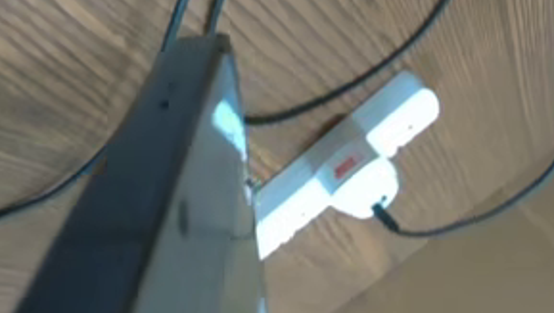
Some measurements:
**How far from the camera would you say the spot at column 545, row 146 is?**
I'd estimate 0.786 m.

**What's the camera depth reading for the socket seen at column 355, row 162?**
Around 0.448 m.

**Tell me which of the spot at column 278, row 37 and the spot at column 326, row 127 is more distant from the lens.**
The spot at column 326, row 127, by depth.

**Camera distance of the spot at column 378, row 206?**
About 0.472 m from the camera.

